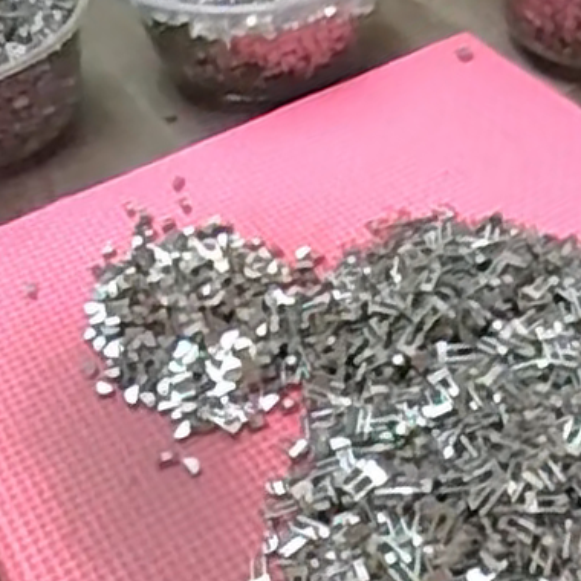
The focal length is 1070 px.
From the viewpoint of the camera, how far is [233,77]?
45.3 cm

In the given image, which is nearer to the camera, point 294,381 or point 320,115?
point 294,381

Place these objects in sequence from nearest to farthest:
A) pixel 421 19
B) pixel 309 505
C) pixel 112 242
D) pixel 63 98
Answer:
1. pixel 309 505
2. pixel 112 242
3. pixel 63 98
4. pixel 421 19

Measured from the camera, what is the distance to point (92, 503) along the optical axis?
1.036 ft

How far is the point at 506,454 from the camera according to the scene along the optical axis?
0.942ft

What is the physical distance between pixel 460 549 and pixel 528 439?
3.5 cm

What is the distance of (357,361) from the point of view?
0.327 m

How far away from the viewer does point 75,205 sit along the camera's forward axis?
0.412m

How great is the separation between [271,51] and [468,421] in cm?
20.3

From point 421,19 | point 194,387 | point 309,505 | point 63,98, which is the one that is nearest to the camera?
point 309,505

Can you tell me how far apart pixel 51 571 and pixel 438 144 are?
213mm

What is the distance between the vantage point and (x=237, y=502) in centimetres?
31.1

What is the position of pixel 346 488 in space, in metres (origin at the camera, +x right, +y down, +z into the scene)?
(0.016, 0.055, 0.297)

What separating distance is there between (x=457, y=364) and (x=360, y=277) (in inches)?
2.29

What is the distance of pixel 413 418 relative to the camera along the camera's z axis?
0.987ft

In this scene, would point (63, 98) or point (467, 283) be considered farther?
point (63, 98)

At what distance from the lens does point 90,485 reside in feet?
1.050

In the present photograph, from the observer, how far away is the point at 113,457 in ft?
1.070

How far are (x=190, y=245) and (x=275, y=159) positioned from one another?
0.066m

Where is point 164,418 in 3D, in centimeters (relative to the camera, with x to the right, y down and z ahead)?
(-3.9, 3.9, 33.3)

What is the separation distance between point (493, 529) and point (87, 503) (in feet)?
0.386

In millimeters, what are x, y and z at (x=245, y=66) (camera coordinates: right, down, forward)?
(-19, -93, 444)

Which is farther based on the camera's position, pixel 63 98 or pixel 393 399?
pixel 63 98
